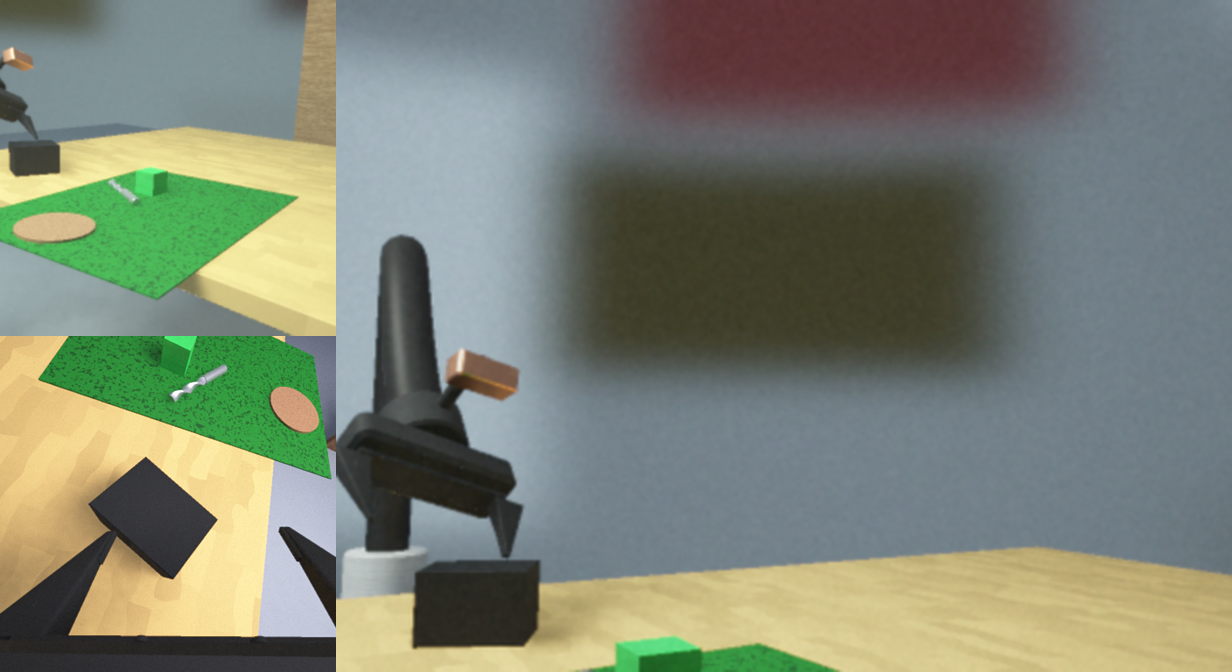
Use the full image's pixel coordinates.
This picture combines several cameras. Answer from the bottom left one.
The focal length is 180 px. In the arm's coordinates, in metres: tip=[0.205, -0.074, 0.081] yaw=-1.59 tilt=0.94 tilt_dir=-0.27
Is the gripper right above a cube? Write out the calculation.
Cube: pixel (177, 353)
Where the gripper would land if lowered vertically: (187, 535)
Error right in the image ~ -0.002 m
Error up in the image ~ 0.251 m
Image right, in the arm's axes = (cos(yaw), sin(yaw)) = (cos(-1.59), sin(-1.59)) = (-0.019, -1.000)
Image up, in the arm's axes = (-sin(yaw), cos(yaw)) = (1.000, -0.019)
Move = error right * image right + error up * image up = -0.002 * (-0.019, -1.000) + 0.251 * (1.000, -0.019) = (0.251, -0.003) m
Target = tip + move = (0.205, -0.074) + (0.251, -0.003) = (0.456, -0.077) m
Length of the move = sqrt(0.251**2 + (-0.003)**2) = 0.251 m
Lined up (within 0.02 m)? 0.251 >= 0.02, so no
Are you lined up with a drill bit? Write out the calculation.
Drill bit: pixel (199, 382)
Where the gripper would land if lowered vertically: (187, 535)
Error right in the image ~ 0.036 m
Error up in the image ~ 0.229 m
Image right, in the arm's axes = (cos(yaw), sin(yaw)) = (cos(-1.59), sin(-1.59)) = (-0.019, -1.000)
Image up, in the arm's axes = (-sin(yaw), cos(yaw)) = (1.000, -0.019)
Move = error right * image right + error up * image up = 0.036 * (-0.019, -1.000) + 0.229 * (1.000, -0.019) = (0.228, -0.040) m
Target = tip + move = (0.205, -0.074) + (0.228, -0.040) = (0.433, -0.114) m
Length of the move = sqrt(0.228**2 + (-0.040)**2) = 0.231 m
Lined up (within 0.02 m)? 0.231 >= 0.02, so no
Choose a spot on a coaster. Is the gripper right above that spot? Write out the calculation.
Coaster: pixel (293, 409)
Where the gripper would land if lowered vertically: (187, 535)
Error right in the image ~ 0.207 m
Error up in the image ~ 0.228 m
Image right, in the arm's axes = (cos(yaw), sin(yaw)) = (cos(-1.59), sin(-1.59)) = (-0.019, -1.000)
Image up, in the arm's axes = (-sin(yaw), cos(yaw)) = (1.000, -0.019)
Move = error right * image right + error up * image up = 0.207 * (-0.019, -1.000) + 0.228 * (1.000, -0.019) = (0.224, -0.211) m
Target = tip + move = (0.205, -0.074) + (0.224, -0.211) = (0.429, -0.285) m
Length of the move = sqrt(0.224**2 + (-0.211)**2) = 0.308 m
Lined up (within 0.02 m)? 0.308 >= 0.02, so no
